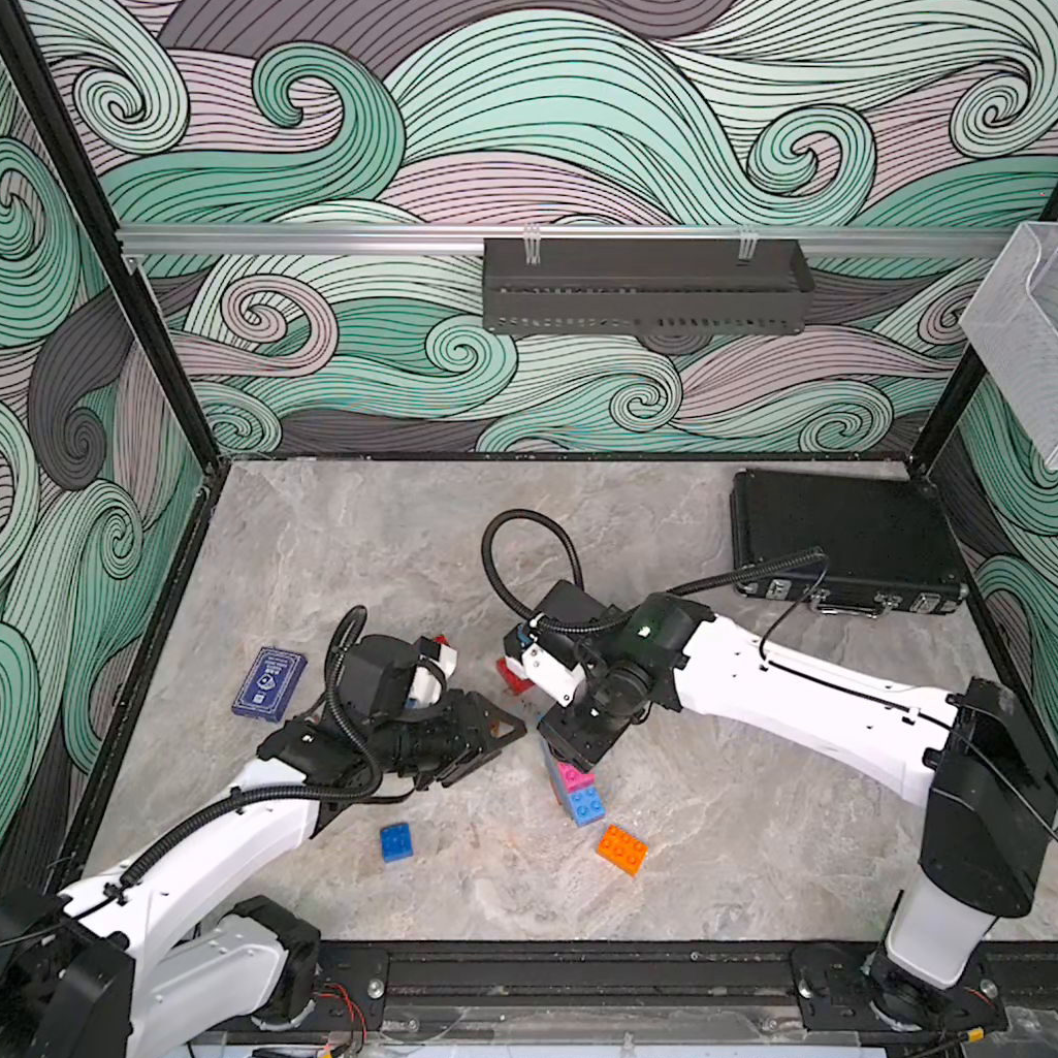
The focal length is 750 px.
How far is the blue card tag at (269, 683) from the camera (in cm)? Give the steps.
True span ~ 9.4 cm
Opposite edges: (255, 719), (283, 647)
Span in the image = sqrt((283 - 255)**2 + (719 - 647)**2) = 77 px
Distance = focal length * true span / span in the image = 750 * 9.4 / 77 = 91.6 cm
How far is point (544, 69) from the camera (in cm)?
84.0
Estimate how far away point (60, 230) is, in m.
0.903
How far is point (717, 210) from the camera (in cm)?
96.1
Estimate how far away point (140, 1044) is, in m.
0.481
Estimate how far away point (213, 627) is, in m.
1.031
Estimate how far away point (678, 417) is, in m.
1.237
